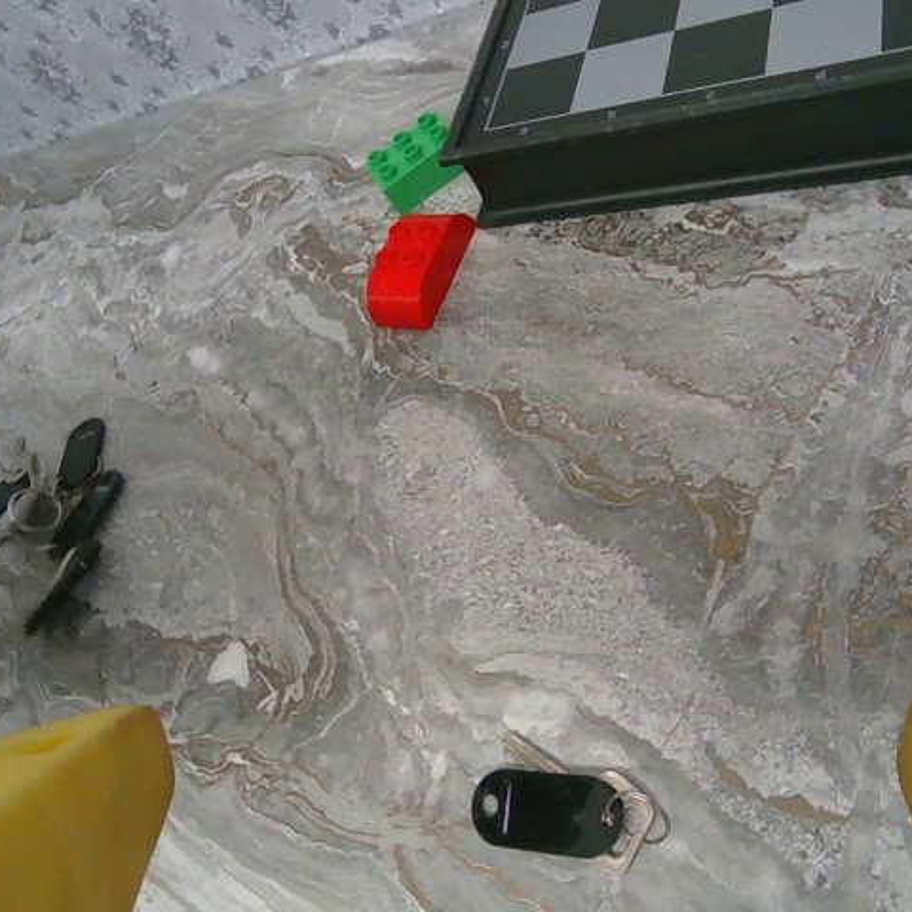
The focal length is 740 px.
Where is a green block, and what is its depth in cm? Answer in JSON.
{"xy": [413, 160], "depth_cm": 37.6}
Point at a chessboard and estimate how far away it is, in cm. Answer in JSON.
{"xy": [772, 76], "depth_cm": 27.6}
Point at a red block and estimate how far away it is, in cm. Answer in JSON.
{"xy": [418, 270], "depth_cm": 33.4}
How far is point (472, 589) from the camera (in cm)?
26.9
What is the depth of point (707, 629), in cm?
23.0
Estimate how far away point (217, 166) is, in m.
0.498
